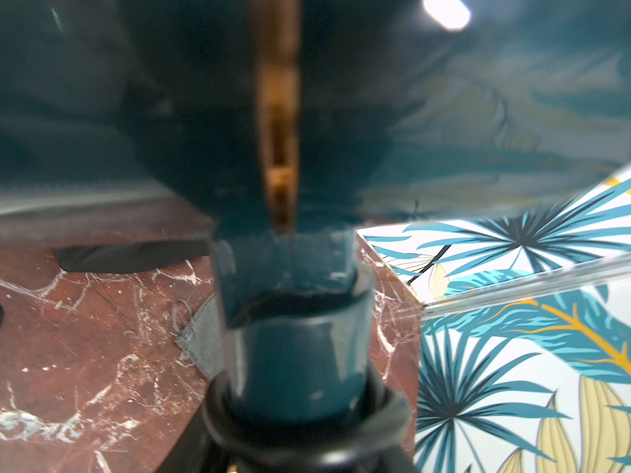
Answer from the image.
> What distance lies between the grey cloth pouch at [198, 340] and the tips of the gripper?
roughly 29.5 cm
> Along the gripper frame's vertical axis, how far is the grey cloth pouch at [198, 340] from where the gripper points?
down: 19.0 cm
